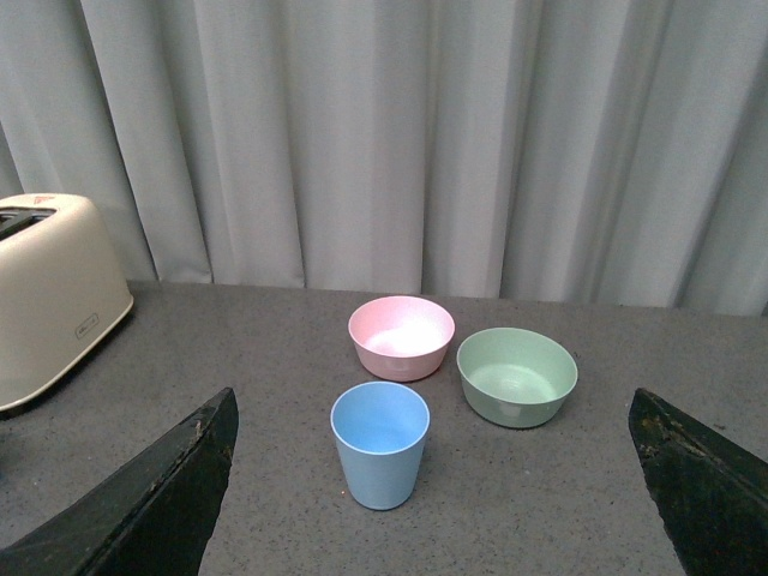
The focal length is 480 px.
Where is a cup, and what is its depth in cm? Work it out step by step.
Pixel: (379, 419)
Edge pixels: (379, 382), (379, 509)
Apparent span = 509 - 382 = 127 px
Real span ≈ 10.1 cm
Depth = focal length · real span / apparent span = 480 · 10.1 / 127 = 38.2 cm
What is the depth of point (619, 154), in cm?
60.0
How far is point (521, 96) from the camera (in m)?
0.556
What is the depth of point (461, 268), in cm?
67.5
